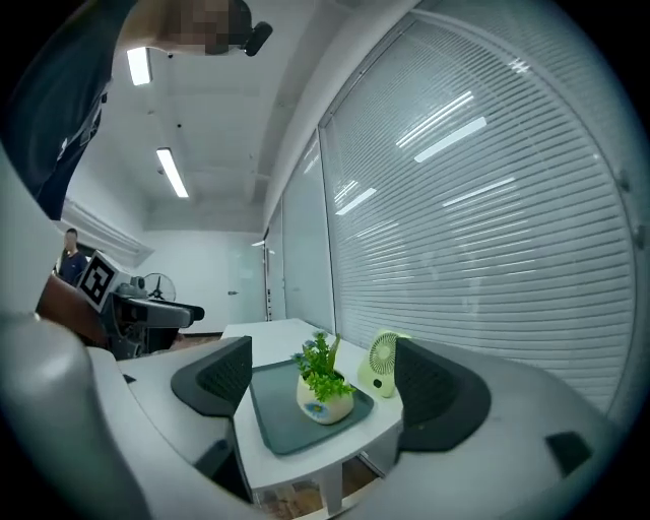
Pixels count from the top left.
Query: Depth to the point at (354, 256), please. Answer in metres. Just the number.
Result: 0.71
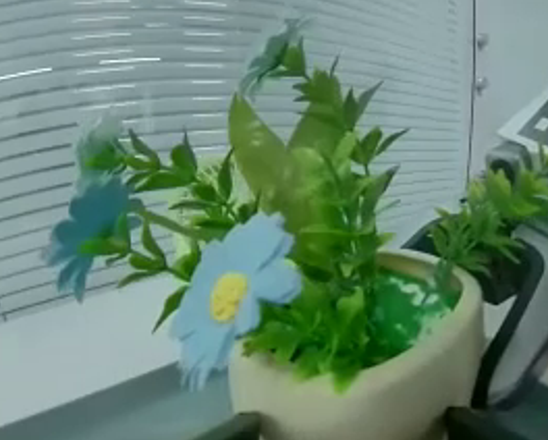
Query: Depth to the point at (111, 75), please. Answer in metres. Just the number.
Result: 0.37
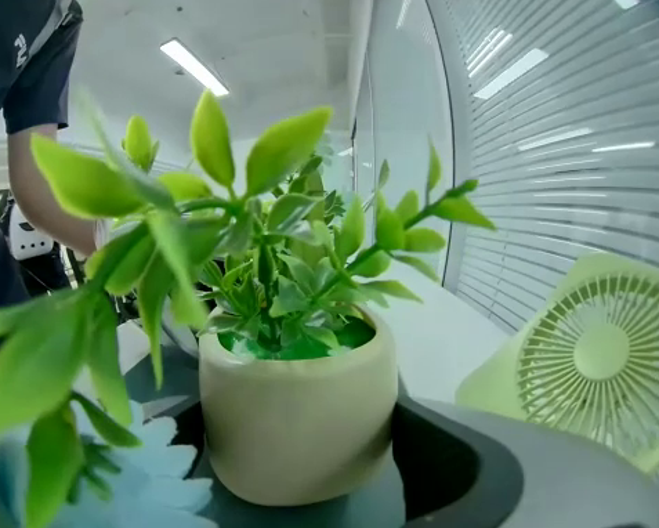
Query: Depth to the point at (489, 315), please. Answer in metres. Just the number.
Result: 0.38
